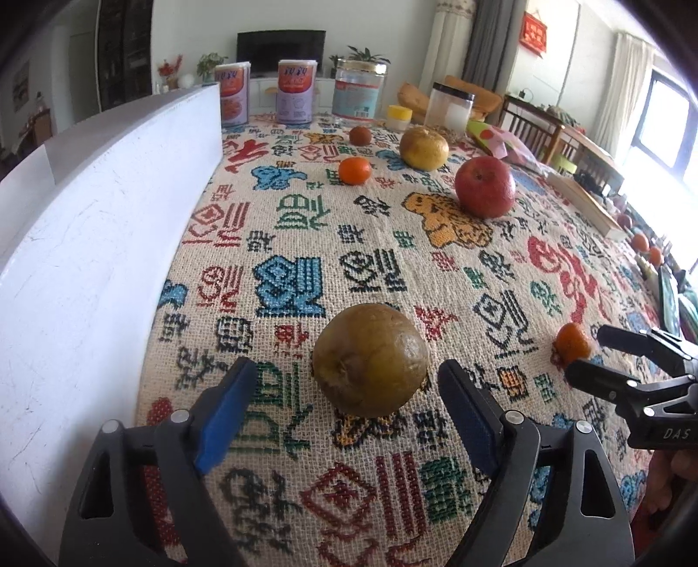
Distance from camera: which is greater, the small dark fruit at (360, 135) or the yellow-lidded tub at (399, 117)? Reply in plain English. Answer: When the small dark fruit at (360, 135) and the yellow-lidded tub at (399, 117) are compared by camera distance, the farther is the yellow-lidded tub.
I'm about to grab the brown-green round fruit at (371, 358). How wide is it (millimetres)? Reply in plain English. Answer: The brown-green round fruit at (371, 358) has a width of 46 mm.
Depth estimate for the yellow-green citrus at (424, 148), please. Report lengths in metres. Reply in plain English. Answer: The depth of the yellow-green citrus at (424, 148) is 0.286 m.
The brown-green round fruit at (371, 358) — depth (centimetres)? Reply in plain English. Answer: From the viewpoint of this photo, the brown-green round fruit at (371, 358) is 9.4 cm away.
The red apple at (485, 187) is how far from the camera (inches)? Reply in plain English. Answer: Seen from the camera, the red apple at (485, 187) lies at a depth of 8.7 in.
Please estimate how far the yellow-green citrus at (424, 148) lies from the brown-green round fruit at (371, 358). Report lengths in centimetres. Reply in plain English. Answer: Measured point to point, the yellow-green citrus at (424, 148) and the brown-green round fruit at (371, 358) are 28.7 cm apart.
